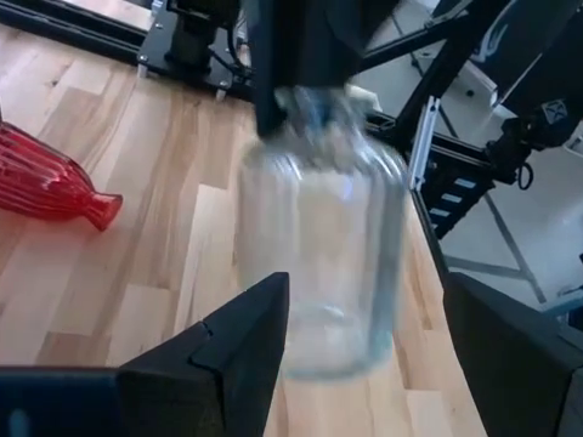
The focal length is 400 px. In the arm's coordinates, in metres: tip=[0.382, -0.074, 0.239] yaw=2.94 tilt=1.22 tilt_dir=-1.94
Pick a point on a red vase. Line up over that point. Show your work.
Red vase: at (20, 176)
Spot straight below the gripper: (318, 360)
Offset right in the picture ≈ -0.209 m
Offset up in the picture ≈ 0.194 m
Picture right, in the arm's axes = (cos(yaw), sin(yaw)) = (cos(2.94), sin(2.94)) = (-0.980, 0.200)
Picture up, in the arm's axes = (-sin(yaw), cos(yaw)) = (-0.200, -0.980)
Move = offset right · picture right + offset up · picture up = -0.209 · (-0.980, 0.200) + 0.194 · (-0.200, -0.980) = (0.166, -0.232) m
Goal = tip + move = (0.382, -0.074) + (0.166, -0.232) = (0.548, -0.306) m
Distance to move = √(0.166² + (-0.232)²) = 0.285 m
Lined up before the move (within 0.02 m)? 0.285 ≥ 0.02, so no
